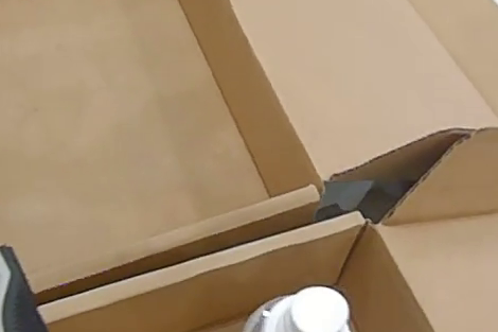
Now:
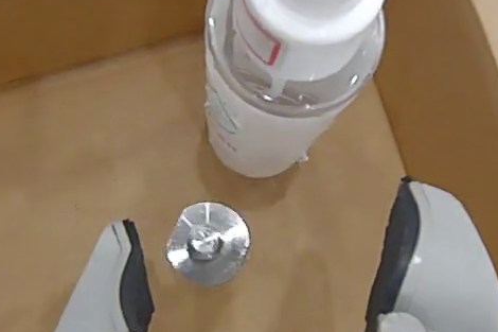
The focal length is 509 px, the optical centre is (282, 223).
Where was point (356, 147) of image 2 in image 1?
out of view
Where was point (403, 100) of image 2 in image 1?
out of view
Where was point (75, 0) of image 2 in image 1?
[140, 317]
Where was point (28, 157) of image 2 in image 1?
out of view
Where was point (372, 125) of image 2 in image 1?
out of view
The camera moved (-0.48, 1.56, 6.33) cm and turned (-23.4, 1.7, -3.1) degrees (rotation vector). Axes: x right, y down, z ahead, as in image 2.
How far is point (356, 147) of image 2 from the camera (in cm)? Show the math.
Match in image 1: out of view, so can't triangulate
Depth by eye ≈ 20.7 cm
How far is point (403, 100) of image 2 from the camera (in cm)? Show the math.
Match in image 1: out of view, so can't triangulate
Depth by eye ≈ 19.3 cm
